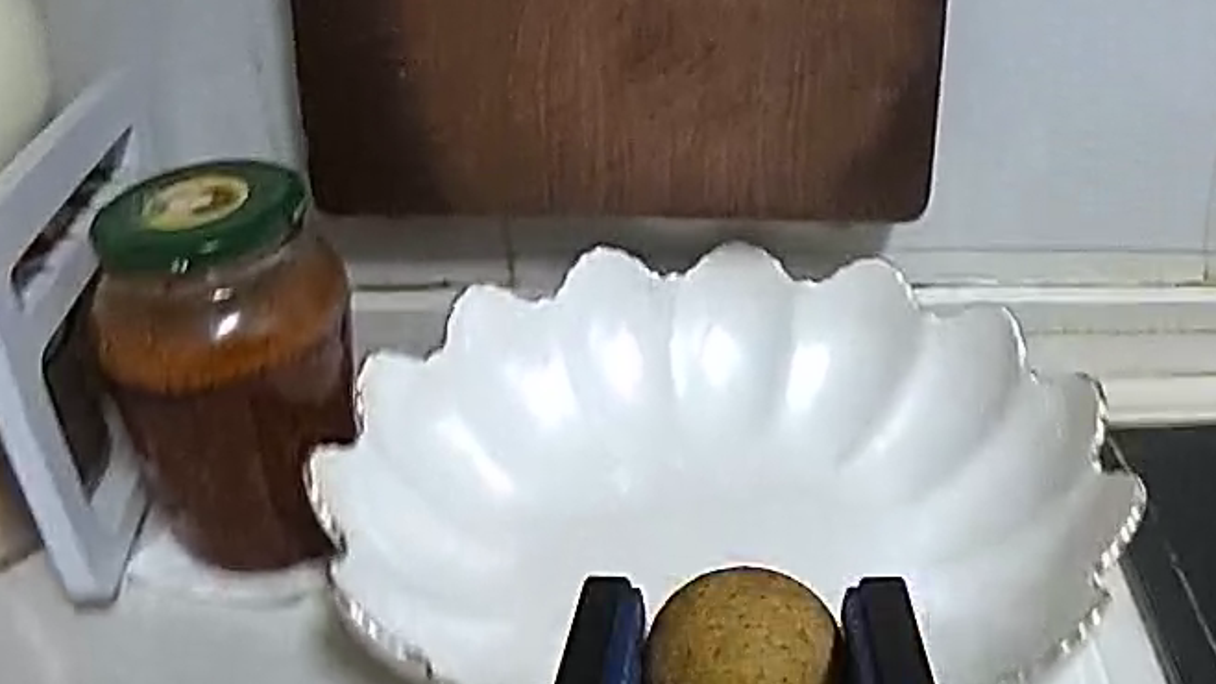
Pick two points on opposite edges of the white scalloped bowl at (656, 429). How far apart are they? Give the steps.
Actual size ≈ 28.3 cm
Opposite edges: (309, 489), (1098, 462)
Size in the image = √((1098 − 309)² + (489 − 462)²) = 789 px
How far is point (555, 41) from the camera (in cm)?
44.5
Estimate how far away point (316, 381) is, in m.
0.397
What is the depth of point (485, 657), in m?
0.366
